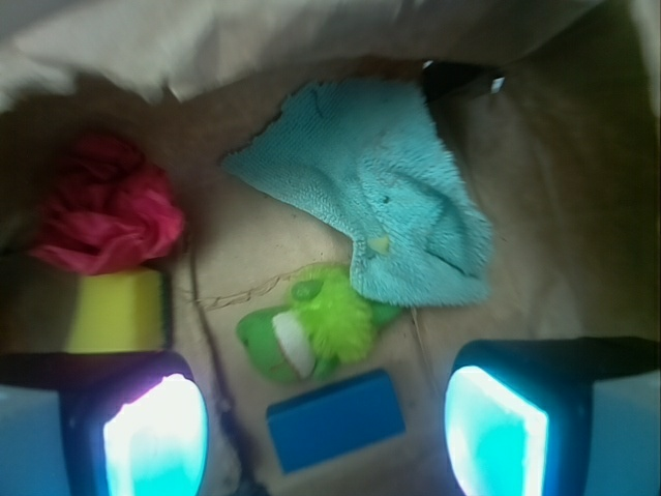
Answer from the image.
Input: In this picture, how far from the camera is the surface at (383, 95) in mm?
Output: 149 millimeters
Input: What is the distance between the camera and the surface at (198, 153) in mm?
Output: 172 millimeters
Input: depth of the surface at (565, 294)
(Unit: mm)
Output: 159 millimeters
Input: What distance is the surface at (328, 307) from the camera at in mm?
Output: 144 millimeters
Input: What's the depth to the surface at (417, 448) in mm?
Output: 161 millimeters
Input: In terms of distance from the camera, does the surface at (293, 311) exceed the surface at (265, 268)?
Output: no
Input: What's the as-the-crow-flies distance from the surface at (293, 311) to the surface at (198, 153) in mm?
Output: 96 millimeters
